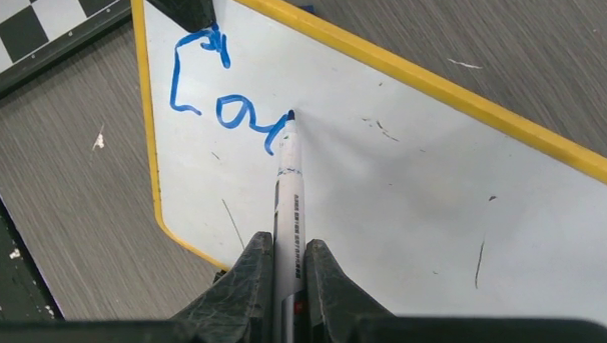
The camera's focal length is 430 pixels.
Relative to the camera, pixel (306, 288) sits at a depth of 11.8 cm.
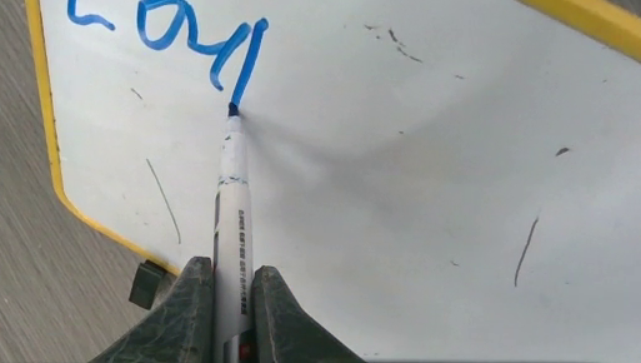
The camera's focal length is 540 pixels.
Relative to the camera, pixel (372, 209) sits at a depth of 18.3 cm.
